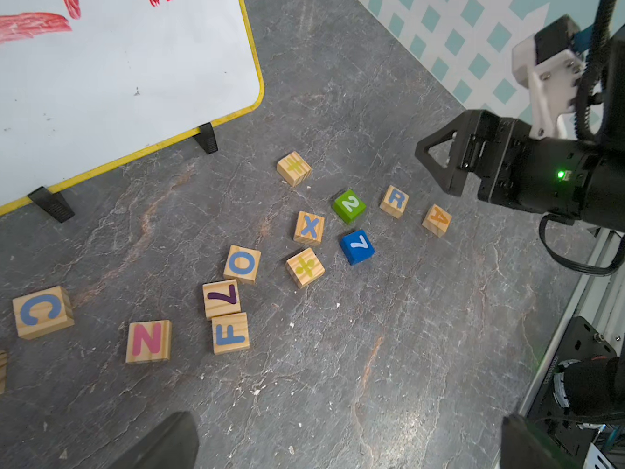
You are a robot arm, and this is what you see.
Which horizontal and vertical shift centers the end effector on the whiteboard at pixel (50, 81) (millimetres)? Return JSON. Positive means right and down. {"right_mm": -235, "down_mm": -91}
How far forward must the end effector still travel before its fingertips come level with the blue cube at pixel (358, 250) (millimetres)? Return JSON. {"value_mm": 257}
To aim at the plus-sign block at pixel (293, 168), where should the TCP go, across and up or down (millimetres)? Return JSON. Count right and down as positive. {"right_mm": -61, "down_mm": -5}
